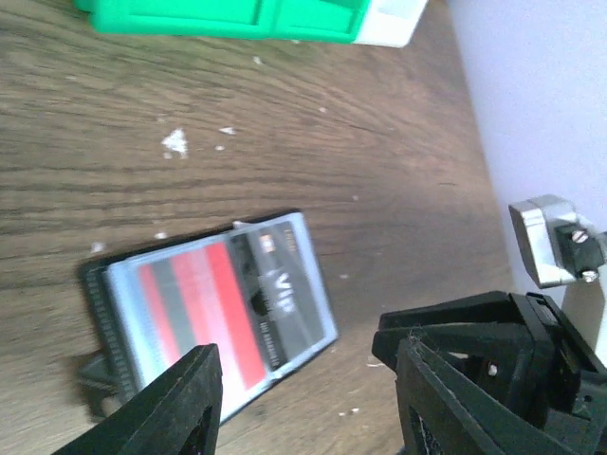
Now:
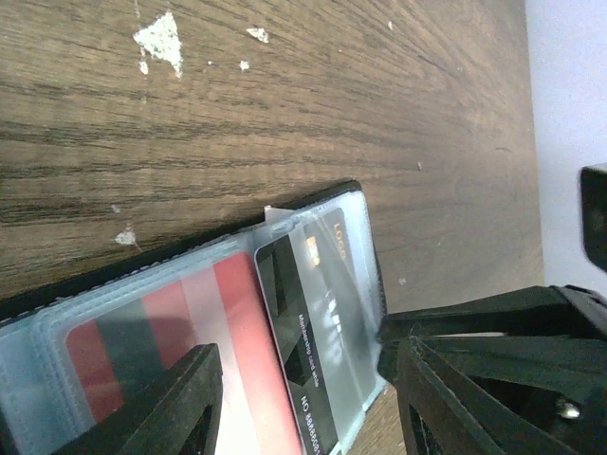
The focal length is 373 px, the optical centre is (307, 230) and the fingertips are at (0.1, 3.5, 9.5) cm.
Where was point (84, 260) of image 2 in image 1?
[144, 243]
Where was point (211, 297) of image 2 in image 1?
[204, 262]
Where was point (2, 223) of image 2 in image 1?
[108, 226]
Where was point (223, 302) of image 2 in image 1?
[211, 265]
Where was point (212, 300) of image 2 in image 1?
[205, 263]
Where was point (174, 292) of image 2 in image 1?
[185, 257]
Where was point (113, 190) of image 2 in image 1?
[154, 213]
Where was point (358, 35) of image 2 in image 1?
[296, 120]
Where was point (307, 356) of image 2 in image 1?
[264, 301]
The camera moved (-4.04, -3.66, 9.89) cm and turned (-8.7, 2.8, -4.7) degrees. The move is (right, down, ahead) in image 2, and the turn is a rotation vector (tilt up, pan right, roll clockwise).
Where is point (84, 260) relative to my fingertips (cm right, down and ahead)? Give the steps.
Match in image 1: (144, 243)
Lens distortion: small
With the camera's turn undone = (144, 243) rotated by (8.7, -2.8, 4.7) degrees = (122, 171)
Shift in y = 171 - 260 = -89 px
Pixels from centre = 171 - 230 = -59 px
Depth = (focal length × move down - pixels from centre × move ahead) / shift = (373 × (-3.66) - (-59) × 9.89) / (-89) = (-1365.18 - (-583.51)) / (-89) = -781.67 / (-89) = 8.8 cm
Right of the camera = (x - centre x) × depth / focal length = (84 - 307) × 8.8 / 373 = -5.3 cm
Down from the camera = (y - centre y) × depth / focal length = (260 - 230) × 8.8 / 373 = 0.7 cm
Offset = (right, down, depth) - fingertips = (-5.3, 0.7, 8.8) - (0.1, 3.5, 9.5) = (-5.4, -2.8, -0.7) cm
Between the fingers? no
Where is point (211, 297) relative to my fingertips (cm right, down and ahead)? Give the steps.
Match in image 1: (204, 262)
Lens distortion: small
With the camera's turn undone = (204, 262) rotated by (8.7, -2.8, 4.7) degrees = (184, 196)
Shift in y = 196 - 297 = -101 px
Pixels from centre = 196 - 230 = -34 px
Depth = (focal length × move down - pixels from centre × move ahead) / shift = (373 × (-3.66) - (-34) × 9.89) / (-101) = (-1365.18 - (-336.26)) / (-101) = -1028.92 / (-101) = 10.2 cm
Right of the camera = (x - centre x) × depth / focal length = (211 - 307) × 10.2 / 373 = -2.6 cm
Down from the camera = (y - centre y) × depth / focal length = (297 - 230) × 10.2 / 373 = 1.8 cm
Offset = (right, down, depth) - fingertips = (-2.6, 1.8, 10.2) - (0.1, 3.5, 9.5) = (-2.7, -1.7, 0.7) cm
Between the fingers? maybe
